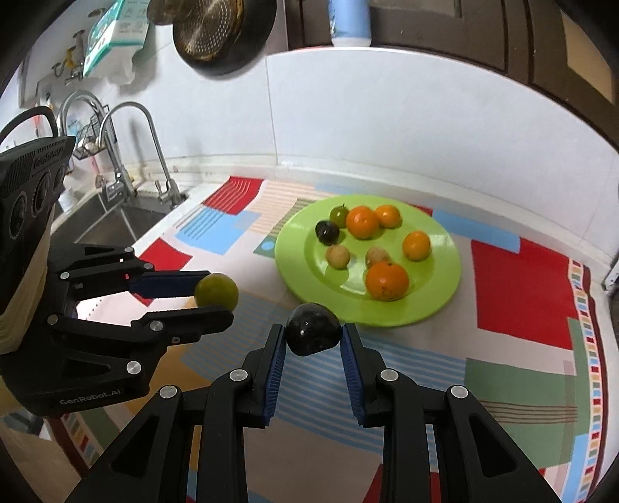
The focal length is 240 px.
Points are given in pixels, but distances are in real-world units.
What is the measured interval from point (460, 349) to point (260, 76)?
1.489 feet

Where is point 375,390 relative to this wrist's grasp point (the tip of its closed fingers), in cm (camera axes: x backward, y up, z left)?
(5.9, -0.5, -2.0)

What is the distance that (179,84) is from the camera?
32.8cm

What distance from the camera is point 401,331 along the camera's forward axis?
0.206 m

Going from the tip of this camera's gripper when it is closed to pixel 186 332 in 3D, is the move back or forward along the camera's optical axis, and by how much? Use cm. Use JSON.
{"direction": "back", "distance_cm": 2.4}

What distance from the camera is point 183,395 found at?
6.4cm

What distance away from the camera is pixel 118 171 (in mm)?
464

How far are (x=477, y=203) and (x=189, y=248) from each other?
426 mm

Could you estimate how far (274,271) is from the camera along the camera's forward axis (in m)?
0.269

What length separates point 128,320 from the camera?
22.1 centimetres

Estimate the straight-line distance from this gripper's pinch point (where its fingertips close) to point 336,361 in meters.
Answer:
0.078

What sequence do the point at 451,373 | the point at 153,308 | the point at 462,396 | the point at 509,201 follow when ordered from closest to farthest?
the point at 462,396 → the point at 451,373 → the point at 153,308 → the point at 509,201

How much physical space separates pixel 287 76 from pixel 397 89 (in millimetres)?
164

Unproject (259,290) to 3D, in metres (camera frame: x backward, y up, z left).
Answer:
(-0.250, -0.026, 0.057)

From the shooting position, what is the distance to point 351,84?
0.836ft

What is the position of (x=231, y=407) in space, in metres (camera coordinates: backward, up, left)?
(-0.059, -0.042, 0.024)

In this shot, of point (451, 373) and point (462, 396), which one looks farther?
point (451, 373)

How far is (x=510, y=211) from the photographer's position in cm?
26.3

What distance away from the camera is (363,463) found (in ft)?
0.417

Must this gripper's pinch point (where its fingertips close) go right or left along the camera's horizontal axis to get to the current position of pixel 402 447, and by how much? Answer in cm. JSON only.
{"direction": "right", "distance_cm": 2.1}

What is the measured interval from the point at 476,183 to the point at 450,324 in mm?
217

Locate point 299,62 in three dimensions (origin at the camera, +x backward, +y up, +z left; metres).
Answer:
(-0.253, 0.295, 0.020)

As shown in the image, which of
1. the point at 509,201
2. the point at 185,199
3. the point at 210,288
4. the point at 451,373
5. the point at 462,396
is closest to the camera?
the point at 462,396

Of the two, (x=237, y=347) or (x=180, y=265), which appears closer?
(x=237, y=347)

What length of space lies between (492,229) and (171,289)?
0.399 meters

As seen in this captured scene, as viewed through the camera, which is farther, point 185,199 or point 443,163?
point 185,199

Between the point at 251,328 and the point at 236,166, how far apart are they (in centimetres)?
33.6
